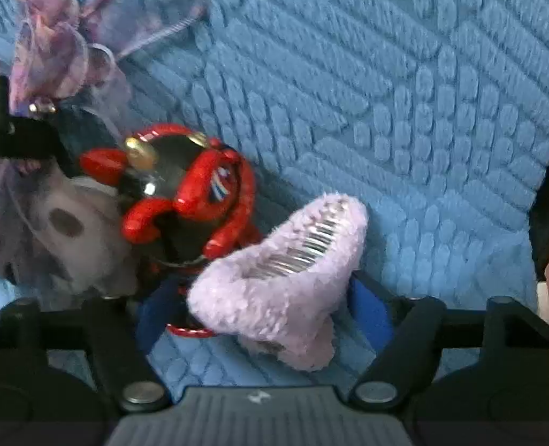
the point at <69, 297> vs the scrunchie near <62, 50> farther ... point at <69, 297>
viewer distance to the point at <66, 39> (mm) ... 134
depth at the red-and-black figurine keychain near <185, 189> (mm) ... 124
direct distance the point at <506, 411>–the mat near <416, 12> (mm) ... 113
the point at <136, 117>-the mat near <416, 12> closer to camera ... mat near <416, 12>
